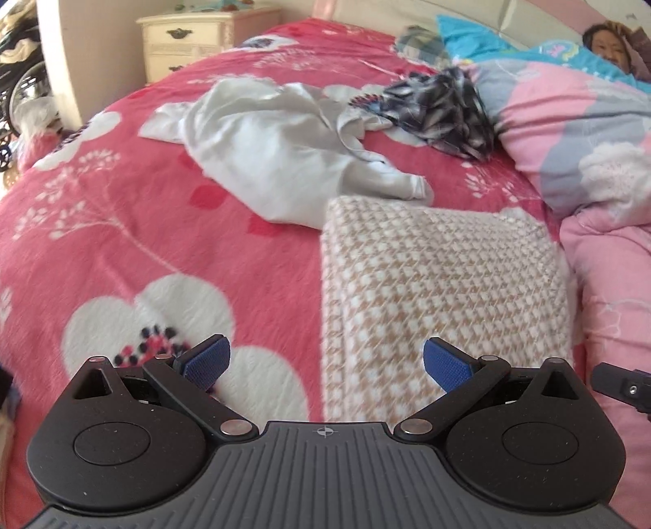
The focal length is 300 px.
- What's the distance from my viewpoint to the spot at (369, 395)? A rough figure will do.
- roughly 16 cm
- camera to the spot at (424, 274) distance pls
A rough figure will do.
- roughly 21 cm
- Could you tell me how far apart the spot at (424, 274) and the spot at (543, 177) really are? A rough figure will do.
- roughly 35 cm
